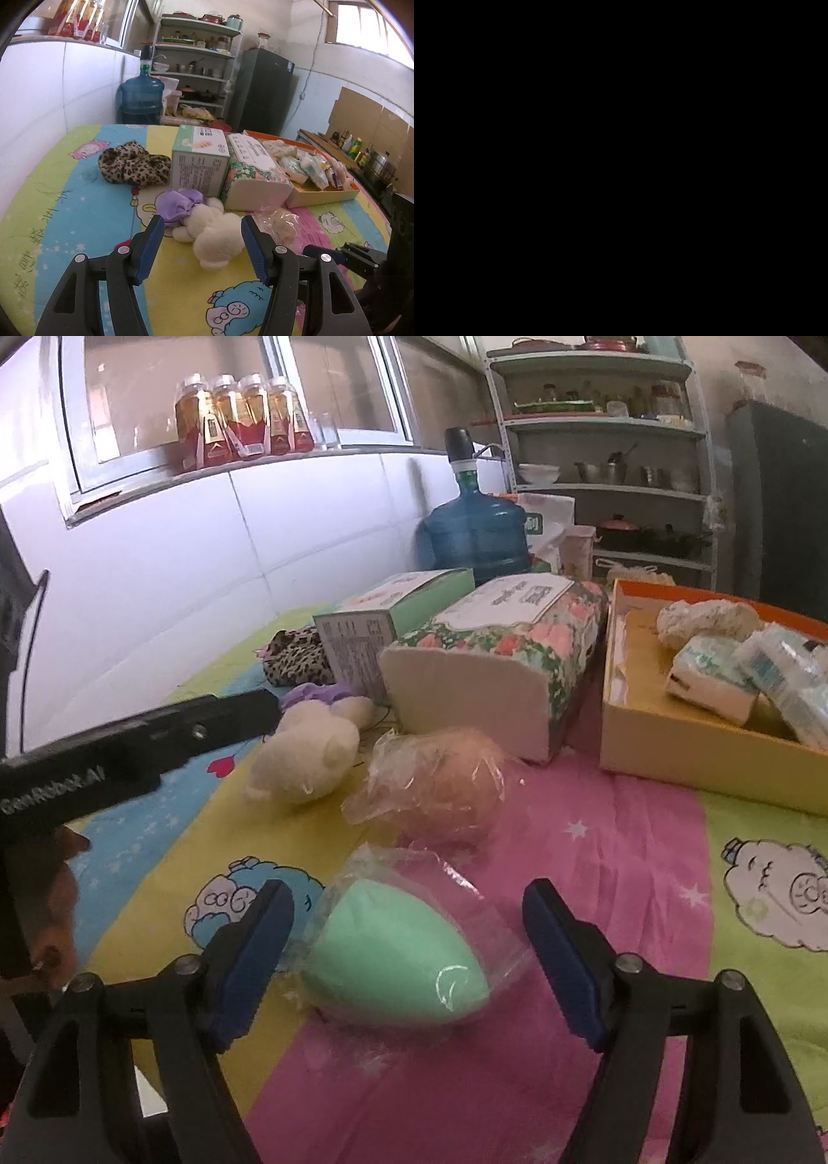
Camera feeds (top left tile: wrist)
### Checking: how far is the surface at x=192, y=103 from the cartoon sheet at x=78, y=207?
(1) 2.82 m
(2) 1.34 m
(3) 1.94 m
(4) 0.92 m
3

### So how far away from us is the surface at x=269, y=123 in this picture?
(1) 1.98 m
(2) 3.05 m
1

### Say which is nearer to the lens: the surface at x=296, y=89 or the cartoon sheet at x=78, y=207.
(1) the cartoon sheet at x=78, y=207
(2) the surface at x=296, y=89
1

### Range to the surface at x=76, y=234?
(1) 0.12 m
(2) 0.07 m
1

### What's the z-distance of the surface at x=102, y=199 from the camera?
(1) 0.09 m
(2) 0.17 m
2

